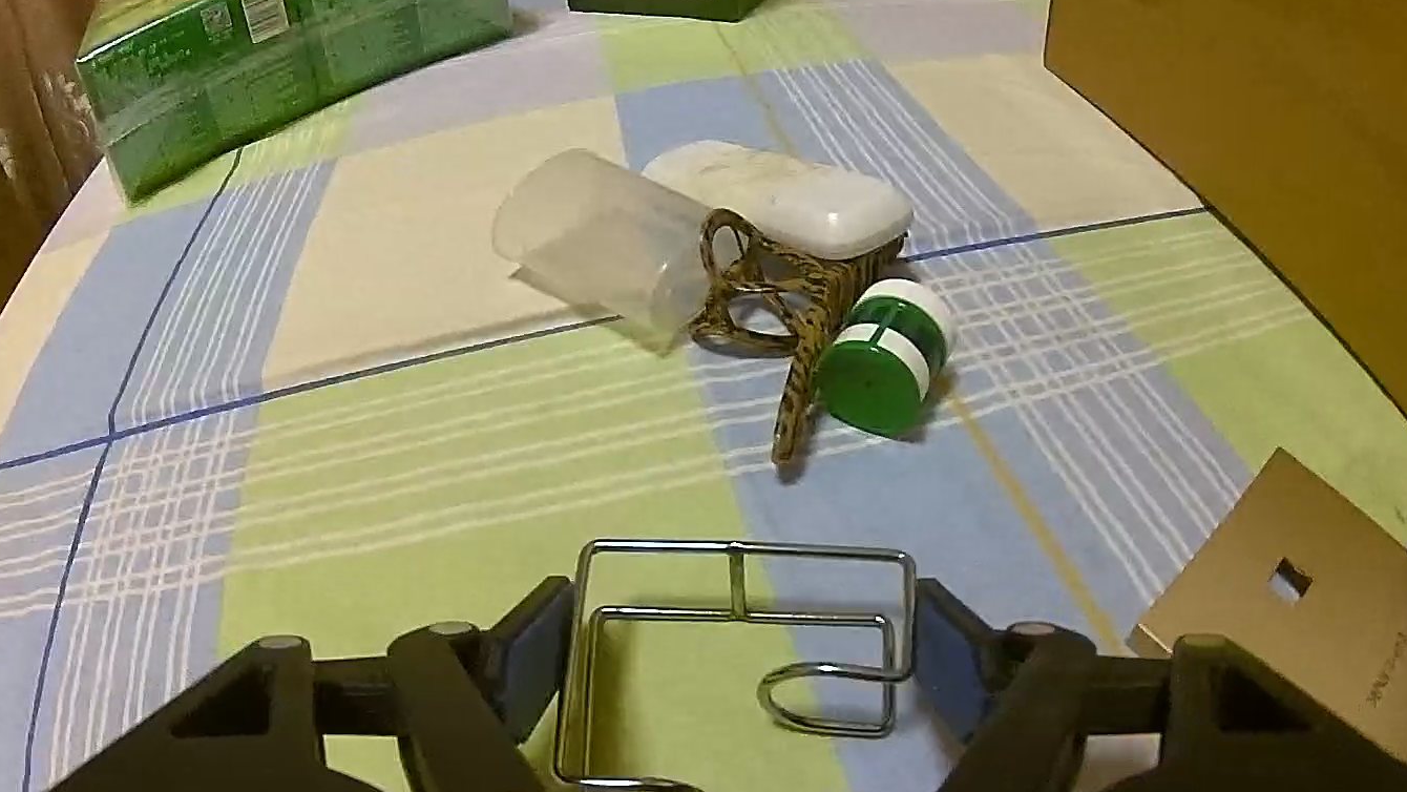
(1) Looking at the green-and-white spool near <877, 375>, how wide is it (centimeters)? Round it.
Solution: 3cm.
(2) Give me the longest visible dimension of the green-and-white spool near <877, 375>. Answer in centimeters. Round it.
Solution: 4cm.
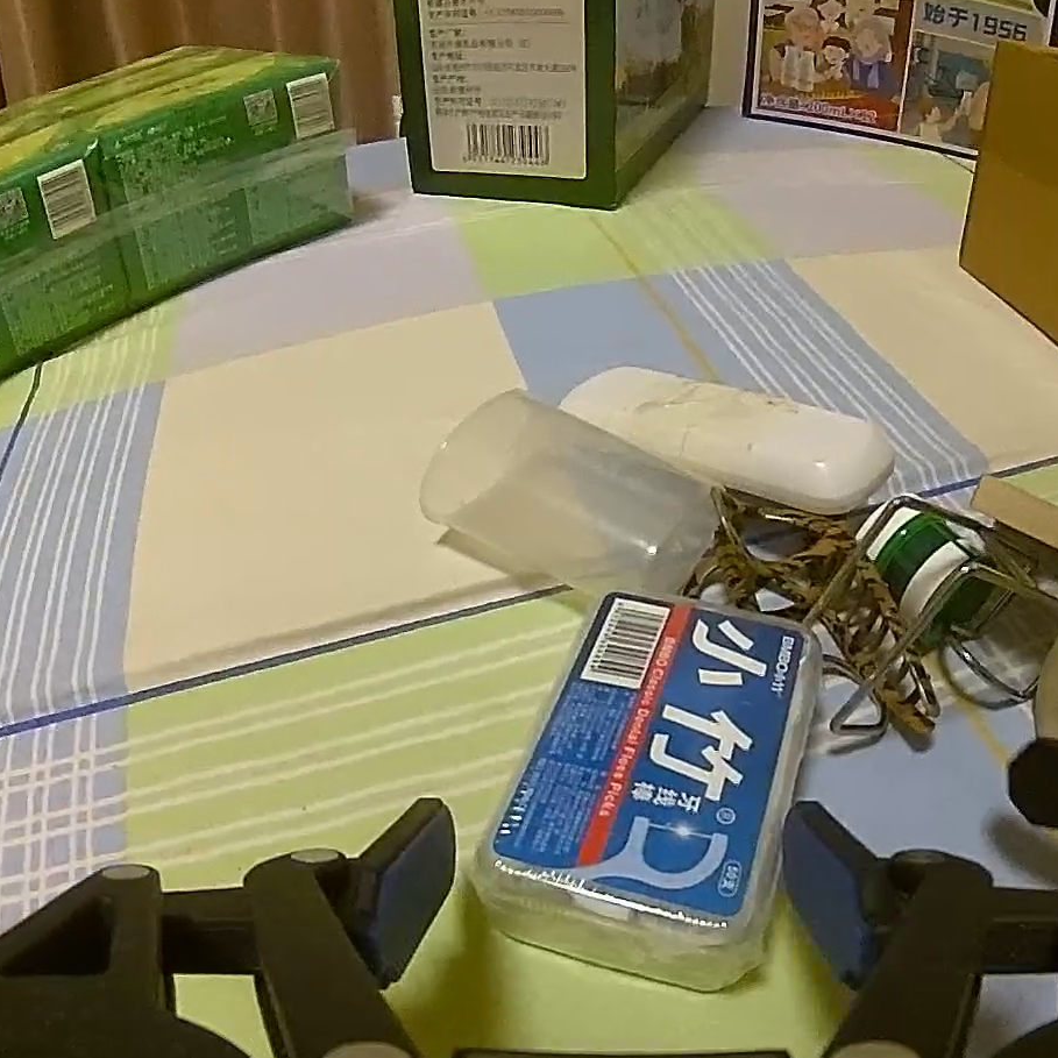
(3) Looking at the blue label near <647, 776>, how wide is it (centimeters)? Round it.
Solution: 5cm.
